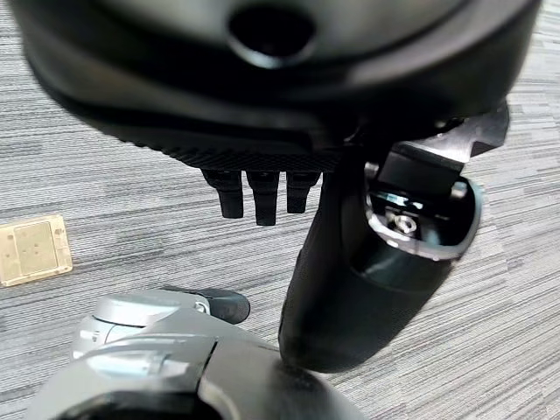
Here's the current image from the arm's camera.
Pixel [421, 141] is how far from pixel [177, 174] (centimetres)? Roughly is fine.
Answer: 55 centimeters
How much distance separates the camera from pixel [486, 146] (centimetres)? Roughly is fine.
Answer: 7 centimeters
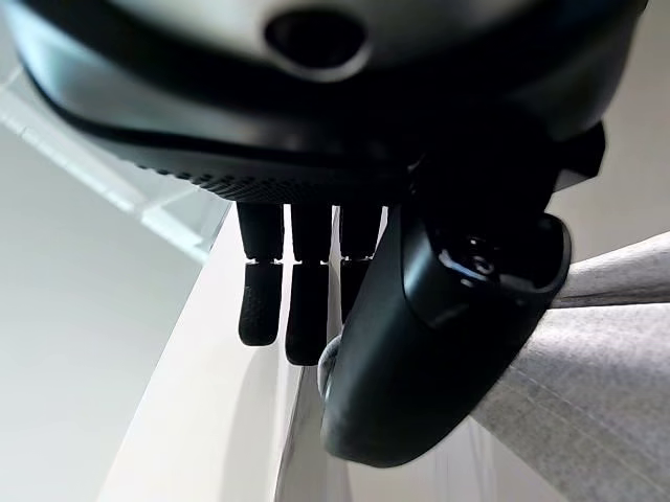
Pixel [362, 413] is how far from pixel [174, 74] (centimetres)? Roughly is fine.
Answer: 9 centimeters
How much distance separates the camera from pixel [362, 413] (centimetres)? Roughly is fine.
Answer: 9 centimeters
